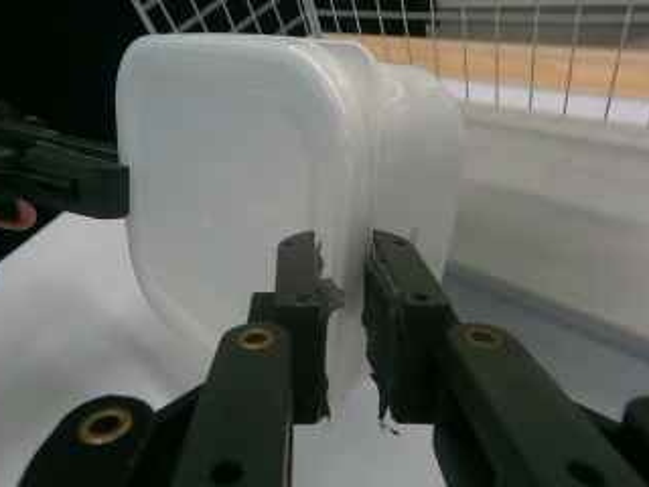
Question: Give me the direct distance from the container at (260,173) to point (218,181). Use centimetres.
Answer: ~2.8 centimetres

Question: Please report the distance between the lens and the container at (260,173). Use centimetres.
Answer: ~14.1 centimetres

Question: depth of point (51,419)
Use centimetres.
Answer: ~29.9 centimetres

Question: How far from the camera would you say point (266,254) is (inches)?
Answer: ~6.1 inches

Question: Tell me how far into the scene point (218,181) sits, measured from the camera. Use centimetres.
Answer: ~16.2 centimetres

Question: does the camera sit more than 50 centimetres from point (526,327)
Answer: no

